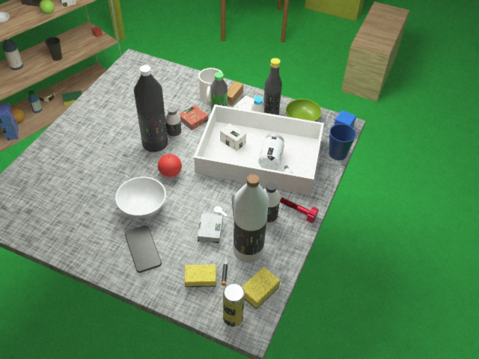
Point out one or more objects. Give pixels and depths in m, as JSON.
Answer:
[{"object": "bolt", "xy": [301, 209], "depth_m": 1.594}, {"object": "box", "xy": [233, 137], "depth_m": 1.763}]

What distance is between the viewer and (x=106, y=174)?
1710 mm

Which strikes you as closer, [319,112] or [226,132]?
[226,132]

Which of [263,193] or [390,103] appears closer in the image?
[263,193]

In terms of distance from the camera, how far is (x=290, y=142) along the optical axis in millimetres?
1824

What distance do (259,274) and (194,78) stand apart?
3.035 feet

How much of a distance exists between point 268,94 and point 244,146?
201mm

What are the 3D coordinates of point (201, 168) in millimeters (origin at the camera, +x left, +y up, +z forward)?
(121, 35, 1699)

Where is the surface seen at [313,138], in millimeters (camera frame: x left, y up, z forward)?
(-259, 142, 1840)

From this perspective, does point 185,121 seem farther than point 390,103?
No

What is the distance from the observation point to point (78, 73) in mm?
3097

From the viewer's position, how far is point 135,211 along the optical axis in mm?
1609

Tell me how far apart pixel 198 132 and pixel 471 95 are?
194.5 cm

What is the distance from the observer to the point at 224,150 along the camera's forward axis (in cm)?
179.0

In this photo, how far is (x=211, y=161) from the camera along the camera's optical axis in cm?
166.2

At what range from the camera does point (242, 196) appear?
1324mm

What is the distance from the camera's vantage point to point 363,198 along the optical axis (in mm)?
2530

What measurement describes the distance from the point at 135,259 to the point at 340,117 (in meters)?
0.854
